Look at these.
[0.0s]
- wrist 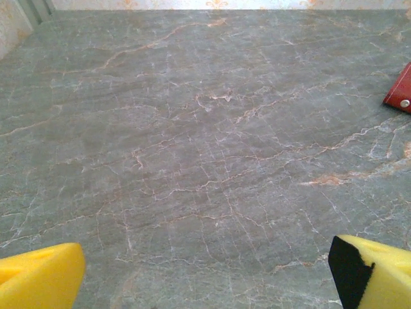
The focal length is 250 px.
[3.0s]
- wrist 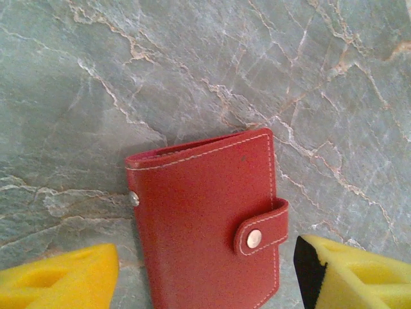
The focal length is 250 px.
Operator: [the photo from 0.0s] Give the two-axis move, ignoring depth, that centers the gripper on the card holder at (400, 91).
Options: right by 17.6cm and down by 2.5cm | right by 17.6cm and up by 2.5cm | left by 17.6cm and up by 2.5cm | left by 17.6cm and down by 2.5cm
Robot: right by 17.6cm and up by 2.5cm
